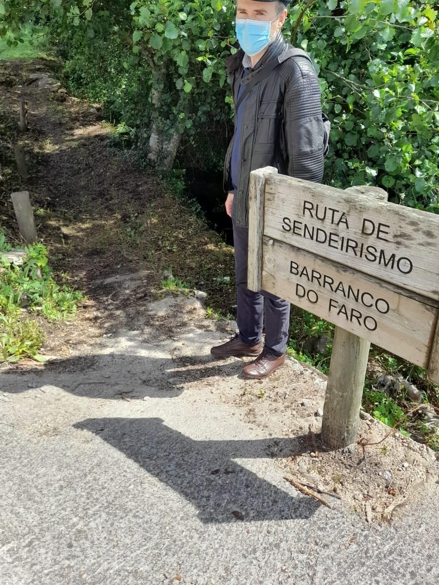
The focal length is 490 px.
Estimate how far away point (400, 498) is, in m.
2.330
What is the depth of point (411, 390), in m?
4.527
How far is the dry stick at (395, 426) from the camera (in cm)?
267.6
